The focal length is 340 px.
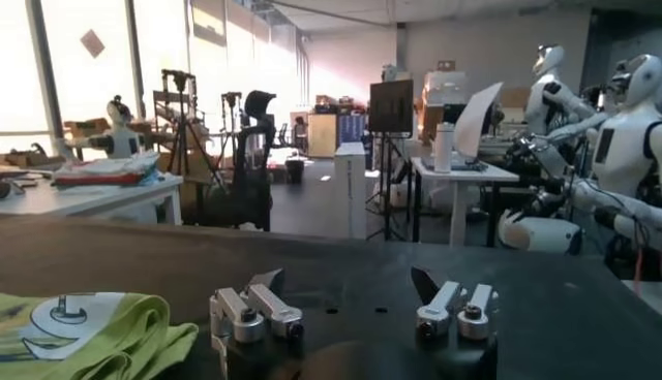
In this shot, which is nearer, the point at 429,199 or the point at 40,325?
the point at 40,325

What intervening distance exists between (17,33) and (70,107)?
822 mm

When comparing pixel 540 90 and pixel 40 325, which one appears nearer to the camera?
pixel 40 325

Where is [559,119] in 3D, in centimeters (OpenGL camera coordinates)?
(171.8, 58.0, -255.9)

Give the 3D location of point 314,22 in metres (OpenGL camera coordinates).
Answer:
(-0.376, 3.675, -7.173)

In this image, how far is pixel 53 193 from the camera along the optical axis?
1042mm

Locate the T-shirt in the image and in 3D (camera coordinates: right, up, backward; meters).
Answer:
(94,331), at (-0.223, -0.128, -0.315)

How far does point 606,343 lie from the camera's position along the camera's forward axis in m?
0.355

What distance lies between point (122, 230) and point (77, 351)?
0.459m

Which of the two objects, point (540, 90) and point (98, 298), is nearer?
point (98, 298)

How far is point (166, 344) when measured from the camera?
0.324 m

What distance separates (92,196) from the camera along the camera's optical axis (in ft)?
3.342

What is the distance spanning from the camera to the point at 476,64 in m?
7.227

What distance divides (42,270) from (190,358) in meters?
0.372

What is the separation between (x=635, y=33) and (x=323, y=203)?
7.681 meters

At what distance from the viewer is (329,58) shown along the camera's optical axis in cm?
737.4

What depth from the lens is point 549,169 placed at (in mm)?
2411

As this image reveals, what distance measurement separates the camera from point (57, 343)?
11.90 inches
